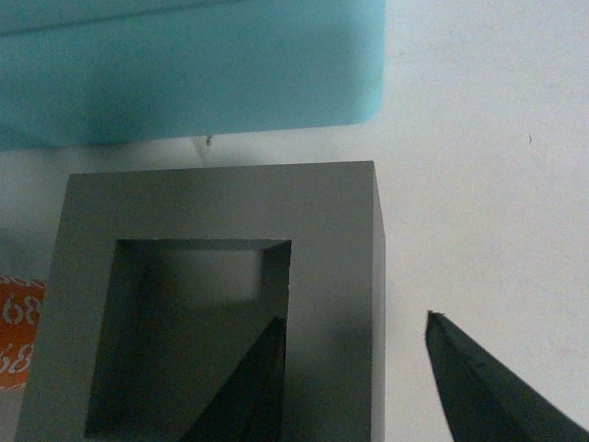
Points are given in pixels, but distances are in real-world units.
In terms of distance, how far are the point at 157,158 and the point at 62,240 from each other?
107mm

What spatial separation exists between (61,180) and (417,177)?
189 mm

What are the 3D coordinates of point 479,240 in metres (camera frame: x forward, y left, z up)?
(0.168, -0.078, -0.008)

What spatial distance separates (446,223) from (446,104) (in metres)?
0.057

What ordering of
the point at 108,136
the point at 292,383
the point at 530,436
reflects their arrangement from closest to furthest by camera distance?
the point at 530,436, the point at 292,383, the point at 108,136

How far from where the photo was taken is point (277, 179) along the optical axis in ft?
0.352

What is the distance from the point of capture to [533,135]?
0.175m

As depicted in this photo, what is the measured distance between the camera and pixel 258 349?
85 mm

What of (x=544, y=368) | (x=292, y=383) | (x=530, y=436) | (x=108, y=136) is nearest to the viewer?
(x=530, y=436)

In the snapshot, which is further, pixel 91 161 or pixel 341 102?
pixel 91 161

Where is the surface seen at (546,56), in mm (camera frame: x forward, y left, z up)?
(183, -116, 75)

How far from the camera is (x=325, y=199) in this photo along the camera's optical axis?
0.102 metres

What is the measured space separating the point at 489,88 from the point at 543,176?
4.8 cm

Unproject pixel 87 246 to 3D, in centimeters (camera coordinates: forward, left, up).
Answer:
(11.4, 5.8, -0.7)

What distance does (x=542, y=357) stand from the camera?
0.152 m

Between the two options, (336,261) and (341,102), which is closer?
(336,261)

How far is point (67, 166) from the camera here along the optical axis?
228 millimetres

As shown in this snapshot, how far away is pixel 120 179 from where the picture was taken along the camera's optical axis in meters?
0.119

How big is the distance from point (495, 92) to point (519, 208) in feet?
0.184

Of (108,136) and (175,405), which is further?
(108,136)

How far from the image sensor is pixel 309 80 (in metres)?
0.155

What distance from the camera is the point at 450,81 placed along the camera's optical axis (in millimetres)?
190

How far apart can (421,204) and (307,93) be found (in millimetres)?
69
